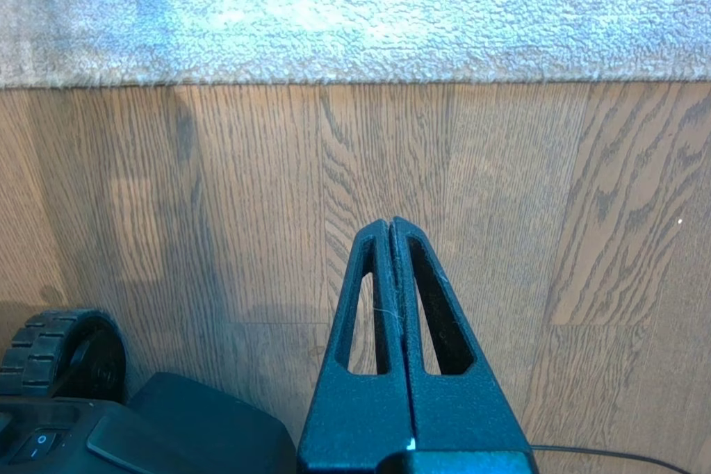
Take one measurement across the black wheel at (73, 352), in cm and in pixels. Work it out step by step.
Real span ≈ 12.2 cm
Endpoints: (7, 350), (124, 355)
Apparent span = √((124 − 7)² + (355 − 350)²) = 117 px
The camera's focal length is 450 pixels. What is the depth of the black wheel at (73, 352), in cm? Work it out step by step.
Depth = focal length × real span / apparent span = 450 × 12.2 / 117 = 46.9 cm
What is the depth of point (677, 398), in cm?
56.3
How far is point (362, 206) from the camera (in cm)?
46.3
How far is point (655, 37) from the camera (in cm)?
38.4
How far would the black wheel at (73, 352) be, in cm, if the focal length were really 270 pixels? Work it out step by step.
Depth = focal length × real span / apparent span = 270 × 12.2 / 117 = 28.2 cm
